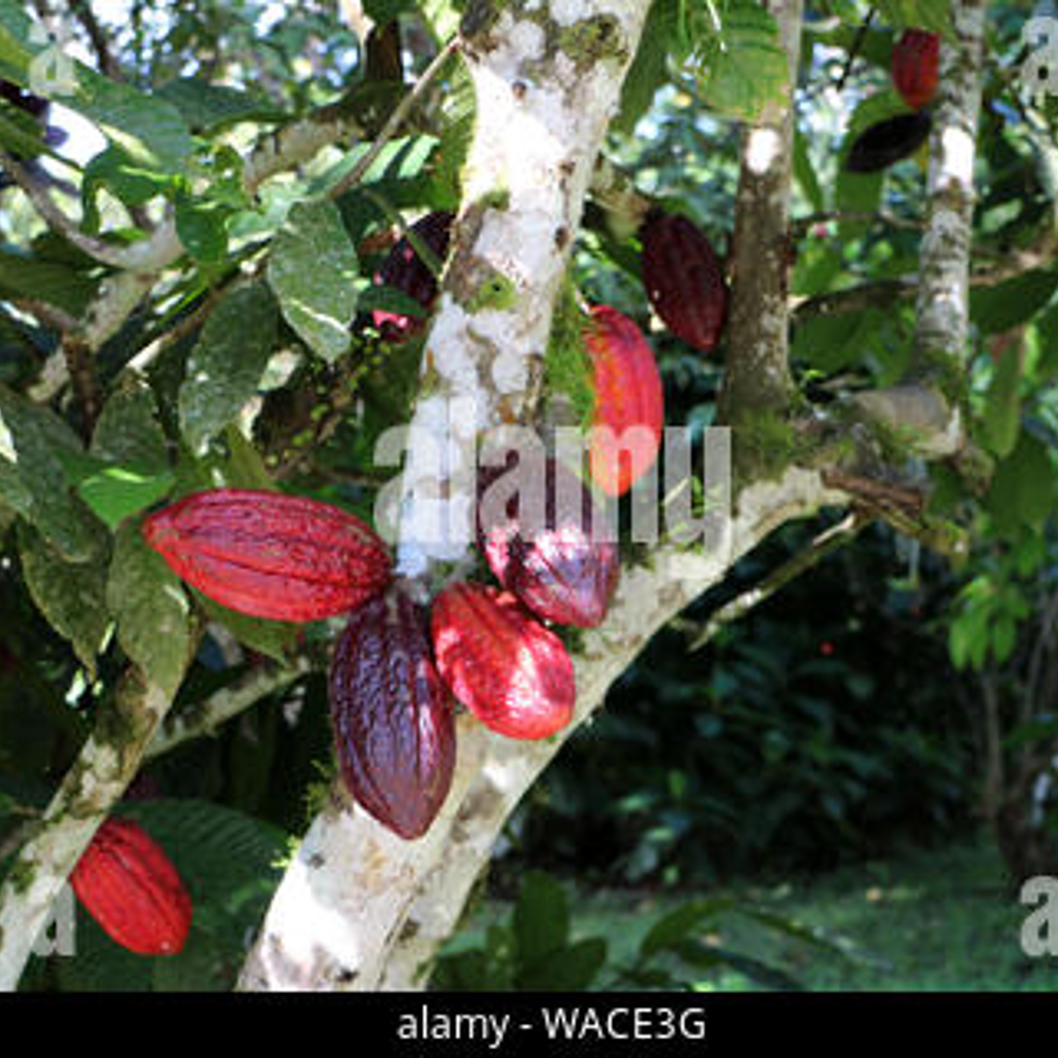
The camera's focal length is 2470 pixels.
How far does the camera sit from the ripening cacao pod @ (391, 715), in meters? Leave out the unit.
1.55
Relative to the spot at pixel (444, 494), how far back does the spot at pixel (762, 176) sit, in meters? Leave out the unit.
0.59
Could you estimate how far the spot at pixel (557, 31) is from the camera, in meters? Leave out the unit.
1.55
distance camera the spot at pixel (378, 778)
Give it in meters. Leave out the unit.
1.52
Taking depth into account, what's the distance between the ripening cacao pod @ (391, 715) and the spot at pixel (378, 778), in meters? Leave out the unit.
0.05
